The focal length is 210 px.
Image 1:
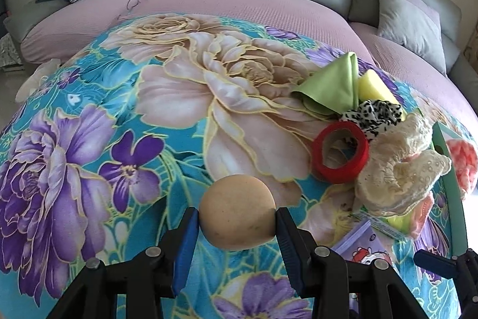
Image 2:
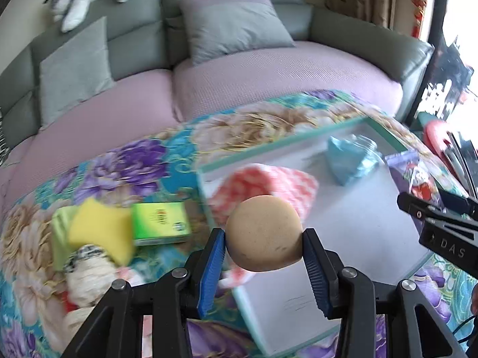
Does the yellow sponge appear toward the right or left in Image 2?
left
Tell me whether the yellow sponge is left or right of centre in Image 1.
right
